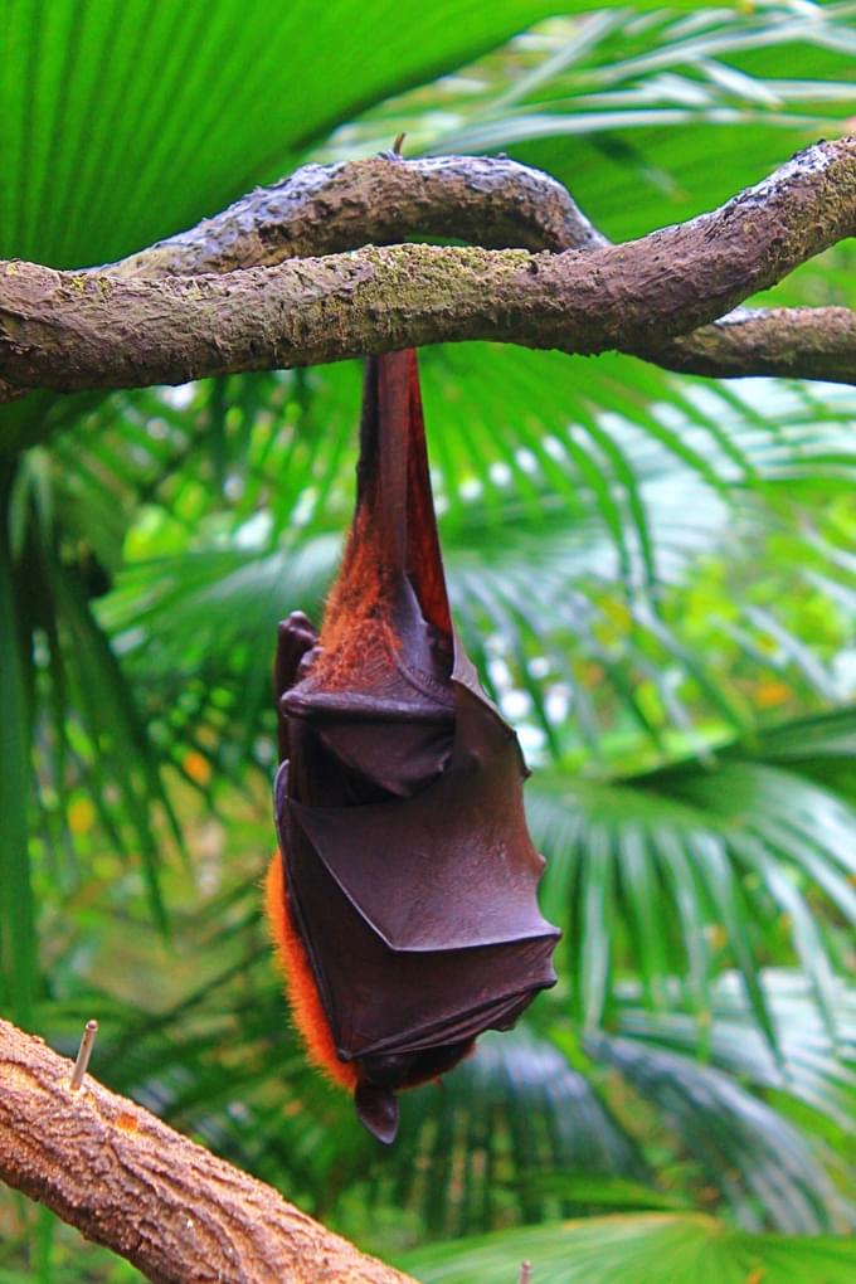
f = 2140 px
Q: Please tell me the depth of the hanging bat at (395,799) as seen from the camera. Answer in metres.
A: 0.922 m
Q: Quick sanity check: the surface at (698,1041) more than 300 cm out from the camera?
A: no
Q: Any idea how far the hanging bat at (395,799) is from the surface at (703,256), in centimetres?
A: 33.8 cm
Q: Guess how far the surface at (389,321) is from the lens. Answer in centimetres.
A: 64.1 cm
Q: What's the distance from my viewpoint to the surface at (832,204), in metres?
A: 0.680 m
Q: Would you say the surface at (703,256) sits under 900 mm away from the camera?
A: yes
